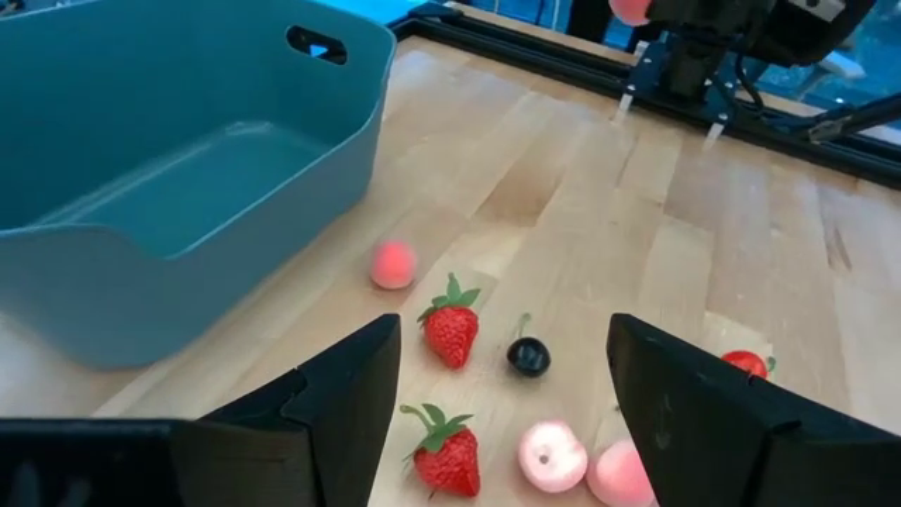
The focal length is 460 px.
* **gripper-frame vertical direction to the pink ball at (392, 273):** down
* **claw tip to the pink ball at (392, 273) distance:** 7.8 in
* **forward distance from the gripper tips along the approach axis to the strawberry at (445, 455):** 2.7 in
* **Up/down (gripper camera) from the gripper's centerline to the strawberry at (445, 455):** down
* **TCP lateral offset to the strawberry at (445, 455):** left by 0.6 in
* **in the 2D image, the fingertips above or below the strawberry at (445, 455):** above
